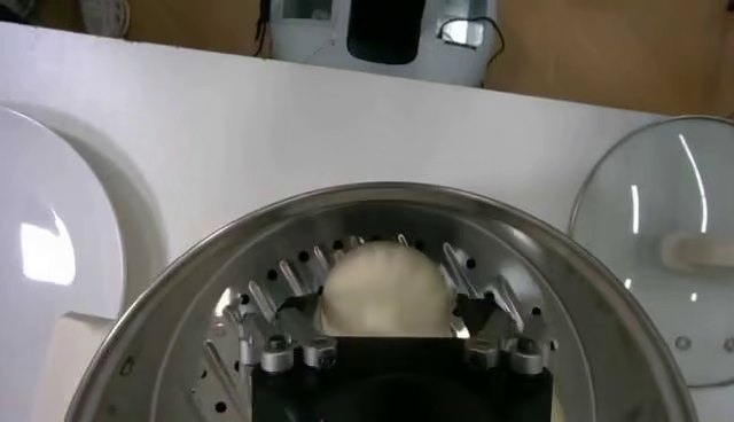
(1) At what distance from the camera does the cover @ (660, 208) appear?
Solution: Looks like 0.407 metres.
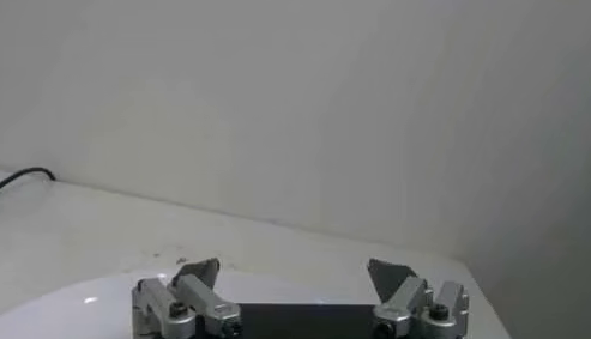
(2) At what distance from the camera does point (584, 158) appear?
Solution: Looks like 0.504 metres.
